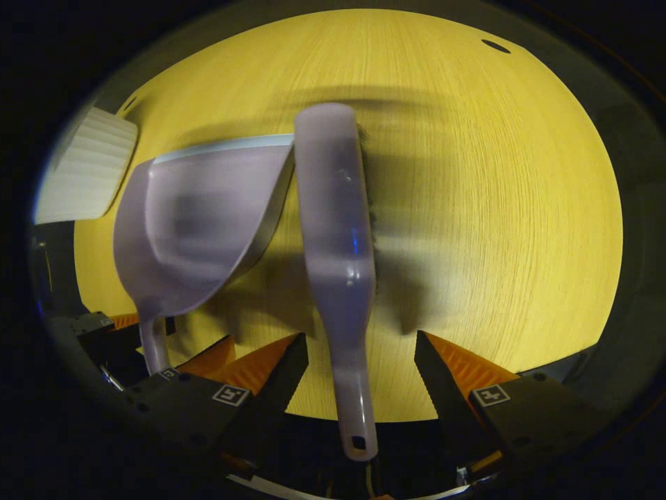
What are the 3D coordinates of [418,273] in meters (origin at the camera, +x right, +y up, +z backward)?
(0.065, -0.020, -0.151)

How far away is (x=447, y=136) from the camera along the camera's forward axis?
14.1 cm

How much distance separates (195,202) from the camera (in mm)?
174

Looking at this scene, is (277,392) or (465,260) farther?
(465,260)

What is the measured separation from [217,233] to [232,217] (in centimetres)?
2.3

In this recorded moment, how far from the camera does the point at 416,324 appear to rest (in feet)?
0.499

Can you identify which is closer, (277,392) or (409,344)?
(277,392)

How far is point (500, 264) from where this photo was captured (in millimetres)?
138

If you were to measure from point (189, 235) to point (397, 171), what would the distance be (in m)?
0.205

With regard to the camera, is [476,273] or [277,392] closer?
[277,392]

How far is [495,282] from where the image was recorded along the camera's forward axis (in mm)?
139

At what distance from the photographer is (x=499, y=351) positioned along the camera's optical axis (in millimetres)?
135

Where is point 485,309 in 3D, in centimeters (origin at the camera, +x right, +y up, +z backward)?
(13.4, -5.7, -14.1)

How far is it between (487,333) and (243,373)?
20.2 cm

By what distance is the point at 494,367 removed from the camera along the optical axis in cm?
6.7

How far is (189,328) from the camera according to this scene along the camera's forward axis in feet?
0.635

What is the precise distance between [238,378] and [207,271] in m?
0.125

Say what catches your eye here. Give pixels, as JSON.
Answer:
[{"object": "broom", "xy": [336, 229]}]
